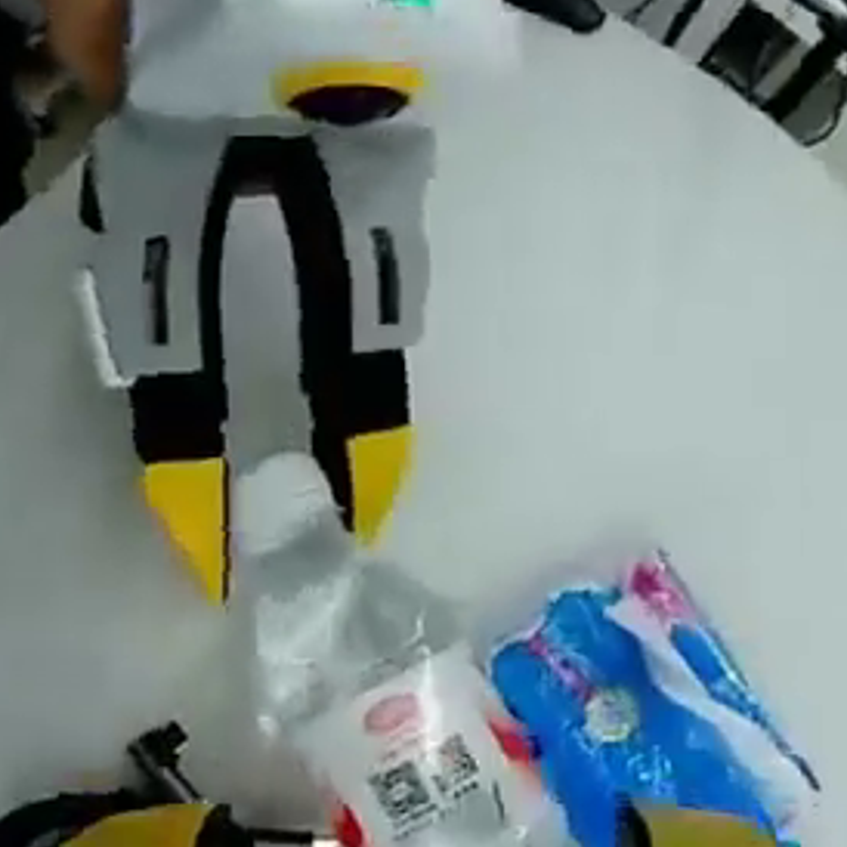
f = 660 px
nearer the camera, the white cap seen at (x=282, y=493) or the bottle seen at (x=372, y=690) ... the bottle
the white cap seen at (x=282, y=493) width estimate ... 3cm
